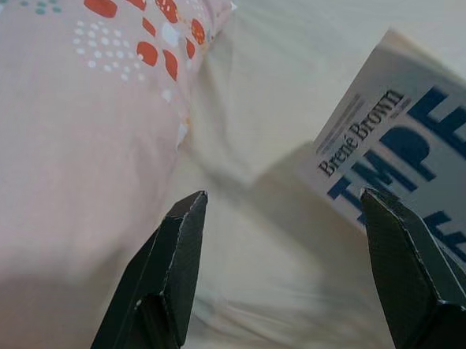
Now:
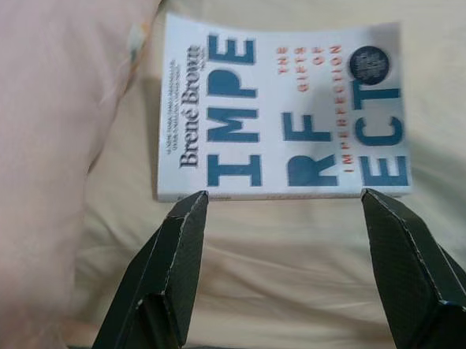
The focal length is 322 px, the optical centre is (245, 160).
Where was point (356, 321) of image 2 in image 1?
out of view
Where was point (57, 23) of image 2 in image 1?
[131, 153]
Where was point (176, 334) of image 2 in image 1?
on the gripper
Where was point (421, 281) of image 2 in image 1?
on the gripper
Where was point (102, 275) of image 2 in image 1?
hidden
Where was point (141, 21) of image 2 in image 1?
[184, 115]
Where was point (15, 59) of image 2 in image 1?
[108, 193]
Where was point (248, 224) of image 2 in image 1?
[256, 290]
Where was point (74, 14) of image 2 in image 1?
[142, 140]
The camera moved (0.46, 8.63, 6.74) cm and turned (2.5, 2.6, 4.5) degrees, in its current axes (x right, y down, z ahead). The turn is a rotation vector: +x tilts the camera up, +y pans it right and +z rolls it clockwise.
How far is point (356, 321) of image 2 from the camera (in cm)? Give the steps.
In image 1: out of view, so can't triangulate
Depth ~ 26.1 cm
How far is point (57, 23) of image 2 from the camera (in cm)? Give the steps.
In image 1: (131, 153)
Lens distortion: small
With the camera's turn undone = (131, 153) rotated by (-2.5, -2.6, -4.5) degrees = (115, 177)
Disparity in y = 177 - 23 = 154 px
Pixels from centre = 177 - 160 = 17 px
Depth = (focal length * move down - pixels from centre * move ahead) / disparity = (322 * 8.63 - 17 * 6.74) / 154 = (2778.86 - 114.58) / 154 = 2664.28 / 154 = 17.3 cm
